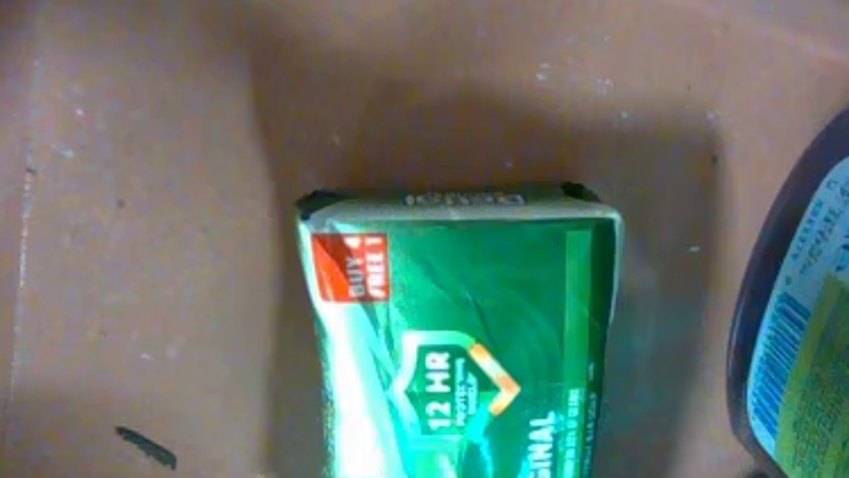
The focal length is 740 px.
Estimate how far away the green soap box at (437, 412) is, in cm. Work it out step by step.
Actual size ≈ 4.9 cm
Edge pixels: (325, 415), (596, 408)
Size in pixels = sqrt((596 - 325)^2 + (415 - 408)^2) = 271 px
Distance from the camera = focal length * actual size / size in pixels = 740 * 4.9 / 271 = 13.4 cm
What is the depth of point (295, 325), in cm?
15.3
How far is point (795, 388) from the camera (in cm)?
12.8
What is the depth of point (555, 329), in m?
0.127
